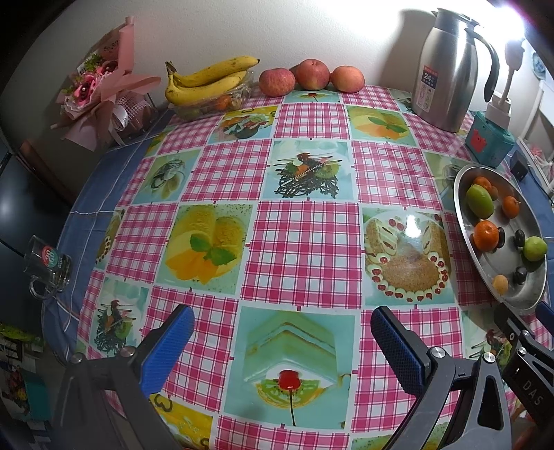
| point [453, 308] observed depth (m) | 0.170 |
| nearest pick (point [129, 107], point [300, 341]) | point [300, 341] |
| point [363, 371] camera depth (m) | 0.161 |
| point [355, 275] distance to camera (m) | 0.207 |
